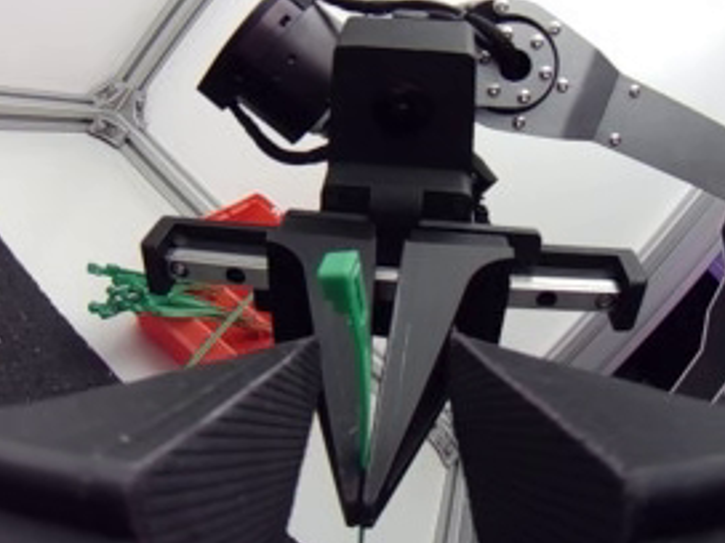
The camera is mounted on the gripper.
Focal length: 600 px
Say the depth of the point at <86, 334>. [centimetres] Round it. about 49 centimetres
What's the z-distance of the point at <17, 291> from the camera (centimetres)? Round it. about 44 centimetres
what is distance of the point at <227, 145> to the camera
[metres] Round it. about 0.82 metres
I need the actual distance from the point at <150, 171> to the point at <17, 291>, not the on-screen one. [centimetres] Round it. about 41 centimetres
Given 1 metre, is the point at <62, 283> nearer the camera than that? yes
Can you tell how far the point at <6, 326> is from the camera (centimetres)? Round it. about 41 centimetres
